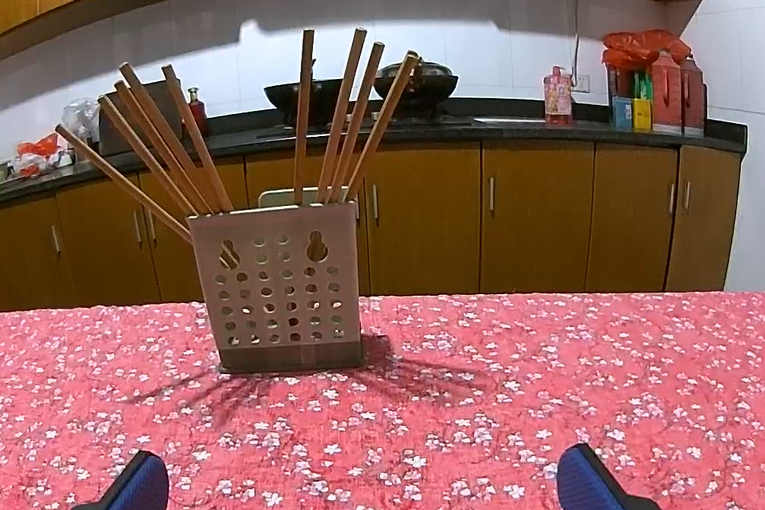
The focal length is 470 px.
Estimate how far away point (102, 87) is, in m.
1.76
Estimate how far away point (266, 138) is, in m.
1.44
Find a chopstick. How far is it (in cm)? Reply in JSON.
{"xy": [387, 106], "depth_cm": 29.3}
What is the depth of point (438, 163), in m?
1.43
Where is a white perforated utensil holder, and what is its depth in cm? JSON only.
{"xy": [278, 271], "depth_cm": 36.5}
